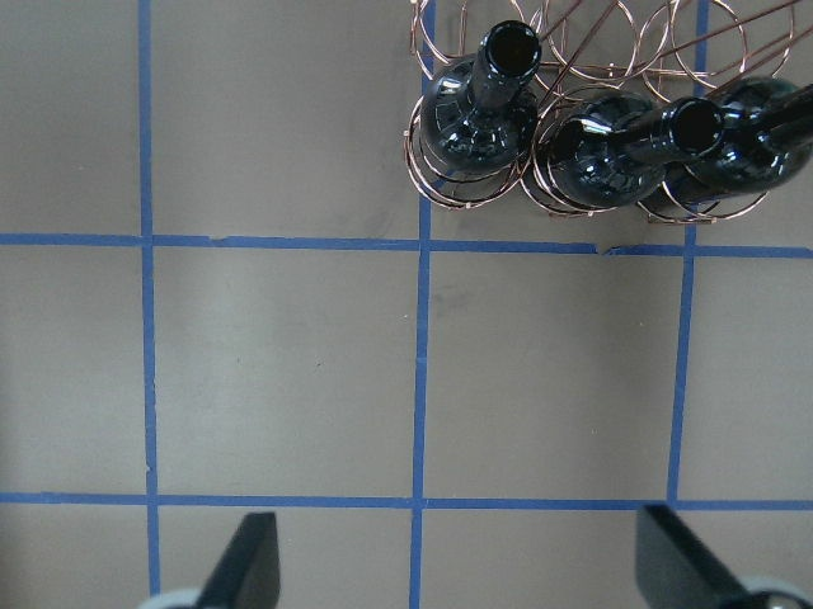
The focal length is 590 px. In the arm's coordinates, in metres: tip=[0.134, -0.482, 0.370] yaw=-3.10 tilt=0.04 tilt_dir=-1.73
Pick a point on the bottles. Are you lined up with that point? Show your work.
Bottles: pixel (482, 113)
Spot straight below the gripper: (421, 348)
Gap right in the image ≈ 0.033 m
Gap up in the image ≈ 0.156 m
Image right, in the arm's axes = (cos(yaw), sin(yaw)) = (cos(-3.10), sin(-3.10)) = (-0.999, -0.042)
Image up, in the arm's axes = (-sin(yaw), cos(yaw)) = (0.042, -0.999)
Move = gap right × image right + gap up × image up = 0.033 × (-0.999, -0.042) + 0.156 × (0.042, -0.999) = (-0.026, -0.157) m
Goal = tip + move = (0.134, -0.482) + (-0.026, -0.157) = (0.108, -0.639) m
Length of the move = √((-0.026)² + (-0.157)²) = 0.159 m
Lined up (within 0.02 m)? 0.159 ≥ 0.02, so no
